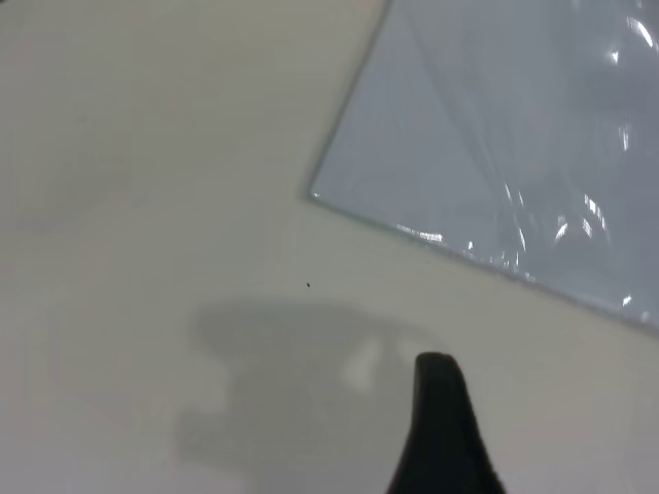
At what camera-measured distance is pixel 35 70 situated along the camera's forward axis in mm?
380

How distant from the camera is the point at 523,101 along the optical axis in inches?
15.66

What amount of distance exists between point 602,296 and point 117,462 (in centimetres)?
29.6

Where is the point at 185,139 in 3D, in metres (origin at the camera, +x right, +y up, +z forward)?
(-0.090, 0.069, 0.380)

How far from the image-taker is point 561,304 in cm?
38.0

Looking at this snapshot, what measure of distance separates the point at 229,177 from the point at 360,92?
0.10 m

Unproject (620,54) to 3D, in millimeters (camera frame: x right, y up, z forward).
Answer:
(181, 128, 406)

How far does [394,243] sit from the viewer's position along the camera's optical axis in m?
0.38

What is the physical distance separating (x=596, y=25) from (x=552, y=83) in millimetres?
51

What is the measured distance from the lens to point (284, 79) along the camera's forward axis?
1.281ft

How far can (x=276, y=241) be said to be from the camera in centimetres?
37.5

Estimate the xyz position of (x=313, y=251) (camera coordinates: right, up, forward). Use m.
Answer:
(-0.014, 0.002, 0.375)

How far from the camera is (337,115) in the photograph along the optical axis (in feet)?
1.28

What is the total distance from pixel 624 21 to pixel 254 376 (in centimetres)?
32.3

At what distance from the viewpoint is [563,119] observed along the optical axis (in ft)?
1.30

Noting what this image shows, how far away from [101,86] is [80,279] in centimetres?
11.6

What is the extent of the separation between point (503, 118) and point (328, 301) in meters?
0.16

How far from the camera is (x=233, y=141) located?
38.2cm
